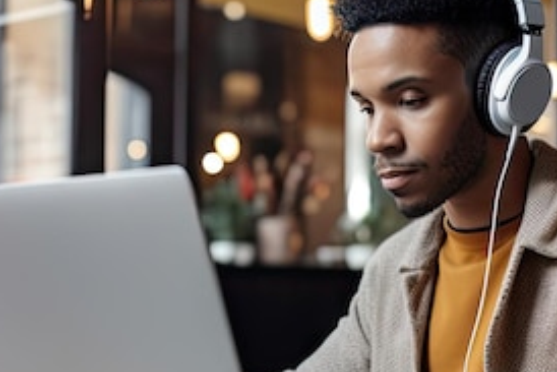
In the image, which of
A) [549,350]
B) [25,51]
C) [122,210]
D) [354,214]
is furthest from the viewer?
[354,214]

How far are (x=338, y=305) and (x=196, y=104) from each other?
12.8 feet

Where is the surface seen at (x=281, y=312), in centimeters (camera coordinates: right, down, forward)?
(1, 53, 546)

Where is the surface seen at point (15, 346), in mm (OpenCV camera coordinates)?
(-219, 134, 1077)

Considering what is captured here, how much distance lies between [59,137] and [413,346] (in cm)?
169

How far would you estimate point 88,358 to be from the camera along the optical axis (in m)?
1.01

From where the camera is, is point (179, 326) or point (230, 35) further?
point (230, 35)

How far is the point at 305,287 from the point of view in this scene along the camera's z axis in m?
5.55

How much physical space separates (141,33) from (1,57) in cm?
484

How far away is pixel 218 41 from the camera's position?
9514 mm

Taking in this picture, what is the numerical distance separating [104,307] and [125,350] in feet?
0.12

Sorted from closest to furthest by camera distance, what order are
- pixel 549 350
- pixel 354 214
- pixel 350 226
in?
pixel 549 350, pixel 350 226, pixel 354 214

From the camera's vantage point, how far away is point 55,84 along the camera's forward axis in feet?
9.74

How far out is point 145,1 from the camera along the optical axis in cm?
823

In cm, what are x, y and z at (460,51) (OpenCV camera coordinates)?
(21, -16, 151)

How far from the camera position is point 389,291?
1634mm

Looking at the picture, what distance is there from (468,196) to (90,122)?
1.48 meters

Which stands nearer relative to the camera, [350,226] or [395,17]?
[395,17]

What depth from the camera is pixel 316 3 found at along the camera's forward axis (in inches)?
261

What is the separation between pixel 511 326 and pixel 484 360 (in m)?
0.05

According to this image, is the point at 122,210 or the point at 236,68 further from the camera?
the point at 236,68

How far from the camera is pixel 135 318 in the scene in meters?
0.95

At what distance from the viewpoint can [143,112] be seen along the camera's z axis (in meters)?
8.41
